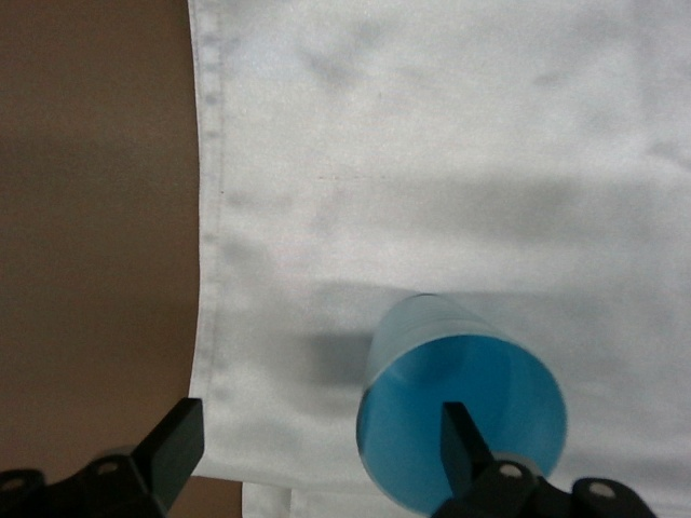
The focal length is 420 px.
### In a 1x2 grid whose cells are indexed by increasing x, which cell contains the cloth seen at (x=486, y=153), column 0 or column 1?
column 1

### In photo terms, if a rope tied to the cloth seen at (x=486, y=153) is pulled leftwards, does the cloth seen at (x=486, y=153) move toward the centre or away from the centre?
toward the centre

